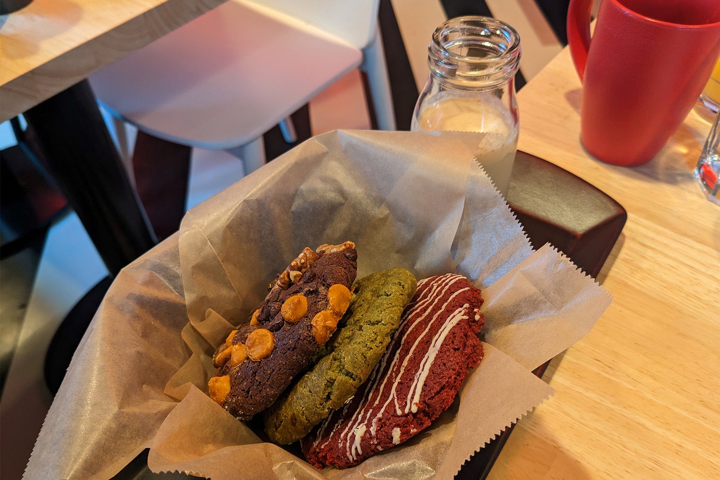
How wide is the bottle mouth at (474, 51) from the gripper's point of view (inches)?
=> 1.9
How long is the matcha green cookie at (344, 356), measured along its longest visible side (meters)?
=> 0.094
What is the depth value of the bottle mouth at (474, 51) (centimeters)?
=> 40.3
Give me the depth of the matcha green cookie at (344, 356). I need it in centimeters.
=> 32.4
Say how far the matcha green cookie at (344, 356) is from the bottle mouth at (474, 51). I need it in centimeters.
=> 18.4
